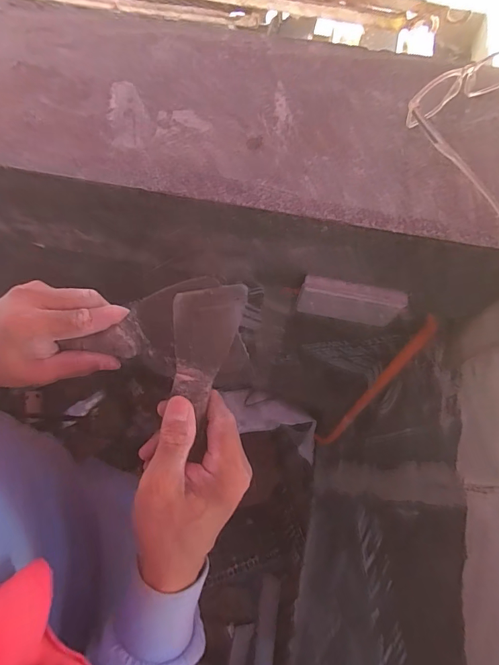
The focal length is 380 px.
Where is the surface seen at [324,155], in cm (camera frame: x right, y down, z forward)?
(7.1, -16.8, 36.4)

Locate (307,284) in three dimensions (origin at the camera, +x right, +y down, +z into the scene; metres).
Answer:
(0.065, -0.055, 0.433)

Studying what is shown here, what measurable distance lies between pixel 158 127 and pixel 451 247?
0.295m

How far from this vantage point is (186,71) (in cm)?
39.5

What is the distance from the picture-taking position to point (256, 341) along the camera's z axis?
2.792 feet

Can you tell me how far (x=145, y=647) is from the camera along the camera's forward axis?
0.255 metres

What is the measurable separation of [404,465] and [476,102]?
1.532 ft

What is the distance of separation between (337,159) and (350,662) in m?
0.817

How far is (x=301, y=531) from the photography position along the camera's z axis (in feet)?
4.164

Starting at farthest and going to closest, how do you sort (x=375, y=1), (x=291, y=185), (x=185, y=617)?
(x=375, y=1) > (x=291, y=185) > (x=185, y=617)

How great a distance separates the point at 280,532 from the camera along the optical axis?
4.237 feet

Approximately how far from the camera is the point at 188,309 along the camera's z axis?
0.257m

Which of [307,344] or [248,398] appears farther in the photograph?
[248,398]

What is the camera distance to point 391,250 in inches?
14.33

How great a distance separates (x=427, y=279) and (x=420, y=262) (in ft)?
0.121

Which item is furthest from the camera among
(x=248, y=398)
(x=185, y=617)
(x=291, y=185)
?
(x=248, y=398)

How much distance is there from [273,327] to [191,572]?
52.2cm

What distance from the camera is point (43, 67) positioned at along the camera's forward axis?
403 millimetres

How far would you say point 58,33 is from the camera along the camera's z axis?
1.359 ft

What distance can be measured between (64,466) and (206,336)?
0.802 ft

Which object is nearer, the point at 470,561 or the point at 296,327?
the point at 470,561

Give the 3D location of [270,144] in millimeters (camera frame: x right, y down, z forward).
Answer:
(21, -179, 365)

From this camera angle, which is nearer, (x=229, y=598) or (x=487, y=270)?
(x=487, y=270)
